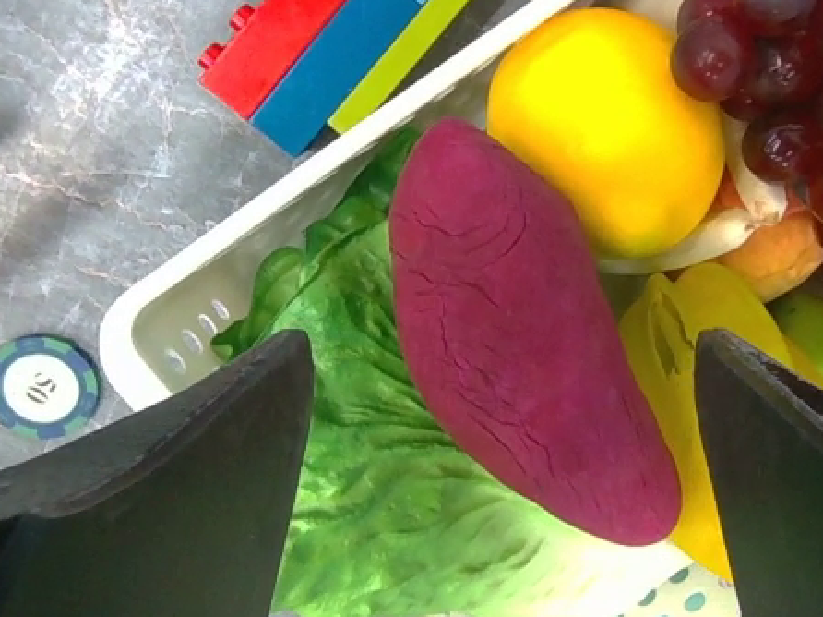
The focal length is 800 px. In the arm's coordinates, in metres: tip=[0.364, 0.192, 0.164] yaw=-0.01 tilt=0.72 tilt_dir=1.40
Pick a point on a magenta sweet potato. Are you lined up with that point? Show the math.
Magenta sweet potato: pixel (526, 333)
Where the gripper would land if it went straight down: (487, 308)
Error right in the image ≈ 0.009 m
Error up in the image ≈ -0.006 m
Image right, in the arm's axes = (cos(yaw), sin(yaw)) = (cos(-0.01), sin(-0.01)) = (1.000, -0.010)
Image up, in the arm's axes = (-sin(yaw), cos(yaw)) = (0.010, 1.000)
Move = error right × image right + error up × image up = 0.009 × (1.000, -0.010) + (-0.006) × (0.010, 1.000) = (0.009, -0.006) m
New position = tip + move = (0.364, 0.192) + (0.009, -0.006) = (0.373, 0.186) m
Length of the move = √(0.009² + (-0.006)²) = 0.011 m
Lined up (within 0.02 m)? 0.011 < 0.02, so yes
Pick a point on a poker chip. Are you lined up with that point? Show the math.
Poker chip: pixel (39, 385)
Where the gripper would land if it went straight down: (487, 308)
Error right in the image ≈ -0.151 m
Error up in the image ≈ -0.057 m
Image right, in the arm's axes = (cos(yaw), sin(yaw)) = (cos(-0.01), sin(-0.01)) = (1.000, -0.010)
Image up, in the arm's axes = (-sin(yaw), cos(yaw)) = (0.010, 1.000)
Move = error right × image right + error up × image up = -0.151 × (1.000, -0.010) + (-0.057) × (0.010, 1.000) = (-0.152, -0.055) m
New position = tip + move = (0.364, 0.192) + (-0.152, -0.055) = (0.212, 0.137) m
Length of the move = √((-0.152)² + (-0.055)²) = 0.162 m
Lined up (within 0.02 m)? 0.162 ≥ 0.02, so no
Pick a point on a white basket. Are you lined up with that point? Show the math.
White basket: pixel (166, 314)
Where the gripper would land if it went straight down: (487, 308)
Error right in the image ≈ -0.085 m
Error up in the image ≈ -0.014 m
Image right, in the arm's axes = (cos(yaw), sin(yaw)) = (cos(-0.01), sin(-0.01)) = (1.000, -0.010)
Image up, in the arm's axes = (-sin(yaw), cos(yaw)) = (0.010, 1.000)
Move = error right × image right + error up × image up = -0.085 × (1.000, -0.010) + (-0.014) × (0.010, 1.000) = (-0.085, -0.013) m
New position = tip + move = (0.364, 0.192) + (-0.085, -0.013) = (0.279, 0.179) m
Length of the move = √((-0.085)² + (-0.013)²) = 0.086 m
Lined up (within 0.02 m)? 0.086 ≥ 0.02, so no
